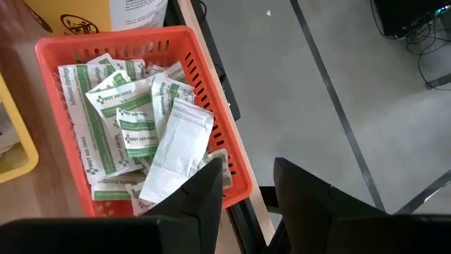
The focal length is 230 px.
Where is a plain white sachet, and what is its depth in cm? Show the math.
Position in the image: (184, 141)
Opposite edges: (158, 147), (198, 162)
Size in pixels = sqrt((198 - 158)**2 + (162 - 147)**2) = 43 px
Real size ~ 3.1 cm
Depth = focal length * real size / size in pixels = 230 * 3.1 / 43 = 16.6 cm
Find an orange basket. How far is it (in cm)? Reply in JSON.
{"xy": [166, 45], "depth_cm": 20.1}
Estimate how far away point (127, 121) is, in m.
0.156
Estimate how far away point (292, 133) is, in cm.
136.0
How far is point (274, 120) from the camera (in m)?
1.335
